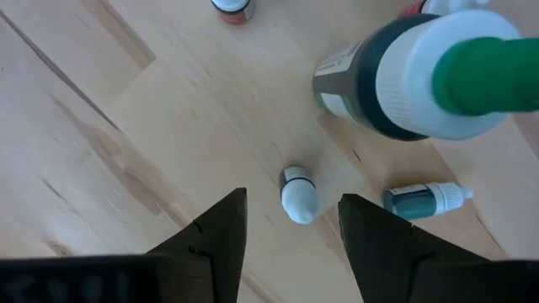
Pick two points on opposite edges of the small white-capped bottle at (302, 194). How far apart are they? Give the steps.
Actual span ≈ 1.7 cm
Edges: (280, 195), (316, 194)
Span in the image = sqrt((316 - 280)^2 + (195 - 194)^2) = 36 px
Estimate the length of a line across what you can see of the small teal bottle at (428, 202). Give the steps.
Actual span ≈ 1.8 cm
Edges: (425, 183), (431, 216)
Span in the image = sqrt((431 - 425)^2 + (216 - 183)^2) = 34 px
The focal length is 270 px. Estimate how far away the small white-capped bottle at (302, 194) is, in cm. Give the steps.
Depth = focal length * actual span / span in the image = 270 * 1.7 / 36 = 12.8 cm
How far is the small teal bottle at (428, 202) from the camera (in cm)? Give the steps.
Depth = focal length * actual span / span in the image = 270 * 1.8 / 34 = 14.3 cm
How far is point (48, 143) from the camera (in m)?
0.15
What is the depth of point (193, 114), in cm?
15.1
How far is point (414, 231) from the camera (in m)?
0.07
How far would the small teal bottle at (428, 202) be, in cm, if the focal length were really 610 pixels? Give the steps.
Depth = focal length * actual span / span in the image = 610 * 1.8 / 34 = 32.3 cm
